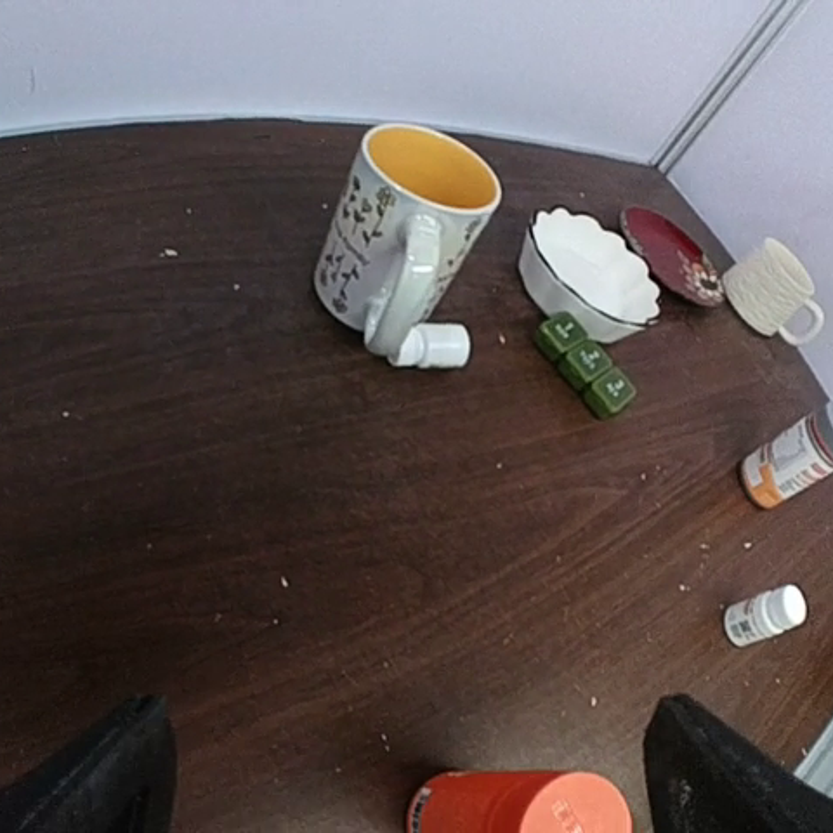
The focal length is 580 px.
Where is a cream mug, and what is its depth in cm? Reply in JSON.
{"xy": [408, 221], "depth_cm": 30.3}
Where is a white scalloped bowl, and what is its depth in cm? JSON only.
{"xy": [577, 268], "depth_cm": 51.5}
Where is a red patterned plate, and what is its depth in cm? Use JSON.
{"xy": [674, 255], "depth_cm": 62.8}
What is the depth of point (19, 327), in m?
0.298
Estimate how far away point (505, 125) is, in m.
0.657
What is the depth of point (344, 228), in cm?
33.6
